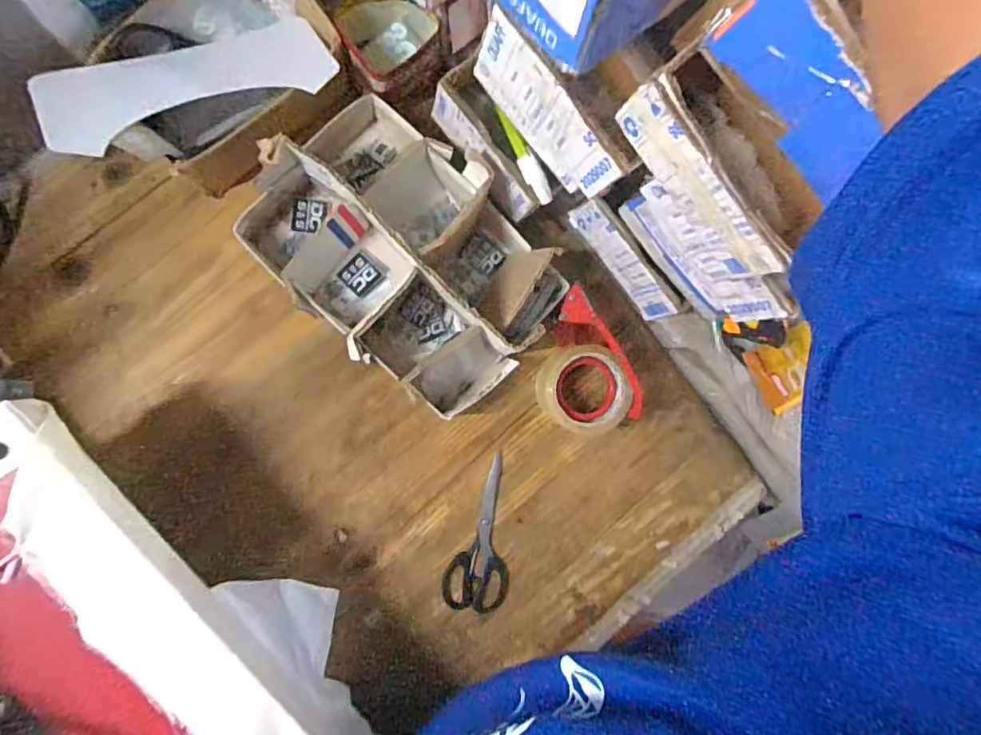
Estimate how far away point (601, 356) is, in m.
0.62
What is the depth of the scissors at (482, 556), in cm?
66.7
